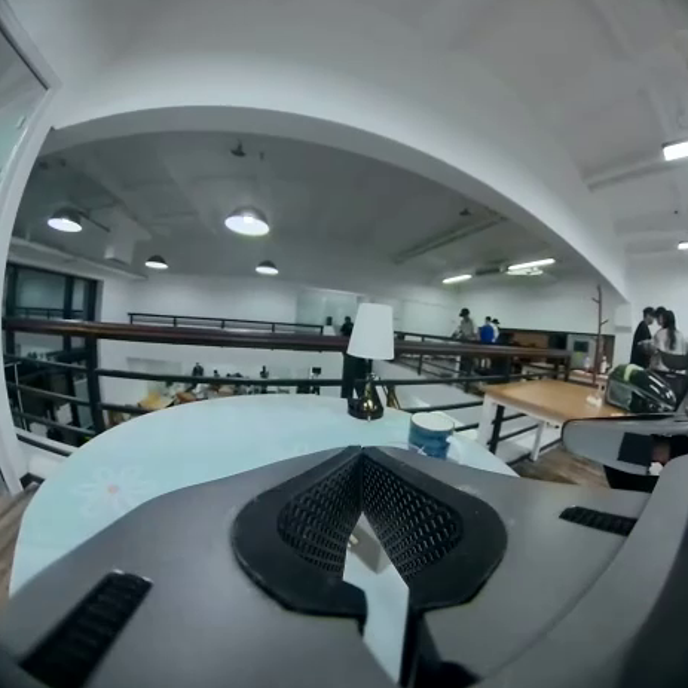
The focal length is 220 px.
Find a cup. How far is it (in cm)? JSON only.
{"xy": [431, 436], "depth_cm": 32.0}
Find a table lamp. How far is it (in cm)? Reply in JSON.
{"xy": [370, 352], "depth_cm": 68.2}
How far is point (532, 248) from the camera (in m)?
4.051
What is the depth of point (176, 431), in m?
0.457
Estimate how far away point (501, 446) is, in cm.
171.0
